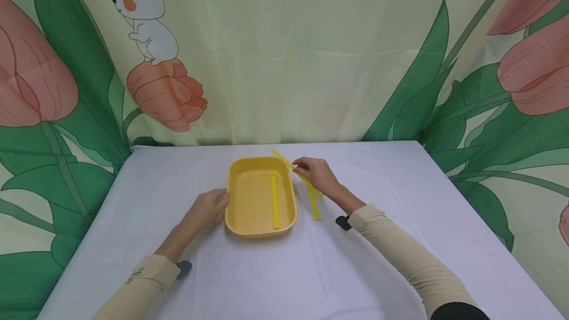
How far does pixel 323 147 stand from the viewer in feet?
2.53

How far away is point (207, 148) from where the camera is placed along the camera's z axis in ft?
2.31

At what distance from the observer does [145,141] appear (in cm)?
72.8

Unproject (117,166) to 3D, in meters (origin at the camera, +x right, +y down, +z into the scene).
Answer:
(-0.492, 0.021, 0.622)

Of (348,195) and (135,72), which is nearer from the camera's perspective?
(348,195)

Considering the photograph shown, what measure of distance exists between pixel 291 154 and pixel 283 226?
0.960ft

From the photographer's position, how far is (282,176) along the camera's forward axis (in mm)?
609

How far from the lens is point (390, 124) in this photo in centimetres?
72.3

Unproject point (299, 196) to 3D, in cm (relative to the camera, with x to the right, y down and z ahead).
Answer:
(4.9, 11.4, 58.5)

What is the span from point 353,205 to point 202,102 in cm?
53.3

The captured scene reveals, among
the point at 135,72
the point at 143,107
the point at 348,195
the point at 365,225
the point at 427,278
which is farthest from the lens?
the point at 143,107

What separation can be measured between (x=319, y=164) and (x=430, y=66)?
0.43 m

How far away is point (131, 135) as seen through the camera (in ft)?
2.26

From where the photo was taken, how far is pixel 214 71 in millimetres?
541

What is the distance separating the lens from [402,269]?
1.110 feet

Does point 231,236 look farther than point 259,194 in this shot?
No

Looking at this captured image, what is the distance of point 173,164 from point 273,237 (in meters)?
0.40

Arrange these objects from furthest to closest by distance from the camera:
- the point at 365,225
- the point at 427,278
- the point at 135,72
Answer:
1. the point at 135,72
2. the point at 365,225
3. the point at 427,278

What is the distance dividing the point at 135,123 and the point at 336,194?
0.67 m

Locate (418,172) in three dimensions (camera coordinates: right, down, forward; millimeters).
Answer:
(433, 41, 658)

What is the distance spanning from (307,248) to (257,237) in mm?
123

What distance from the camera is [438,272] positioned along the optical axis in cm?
30.4
